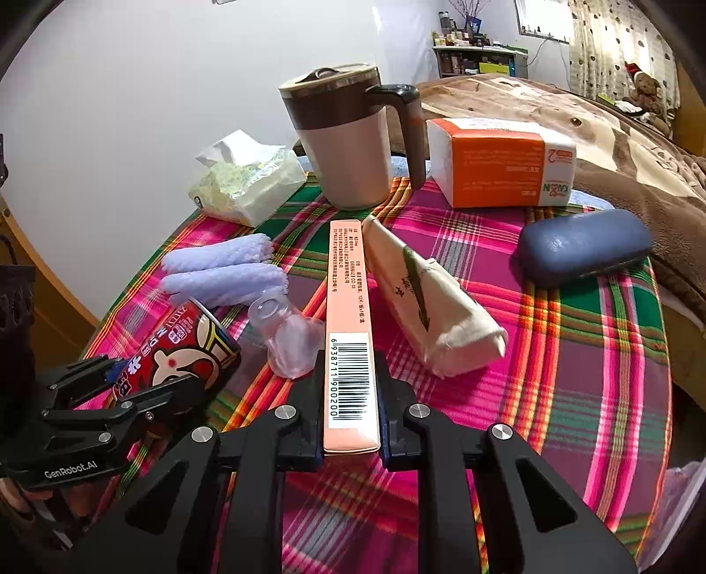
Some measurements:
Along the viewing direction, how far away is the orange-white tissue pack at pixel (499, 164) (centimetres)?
It's roughly 17.2 centimetres from the lens.
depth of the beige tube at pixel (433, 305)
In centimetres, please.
Its depth is about 11.9 centimetres.
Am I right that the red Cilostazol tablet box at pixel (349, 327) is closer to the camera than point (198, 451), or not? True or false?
false
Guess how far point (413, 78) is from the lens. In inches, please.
Roughly 58.4 inches.
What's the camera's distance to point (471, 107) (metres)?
That's 0.576 metres.
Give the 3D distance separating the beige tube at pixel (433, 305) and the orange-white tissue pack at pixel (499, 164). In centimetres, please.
Roughly 14.5 centimetres.
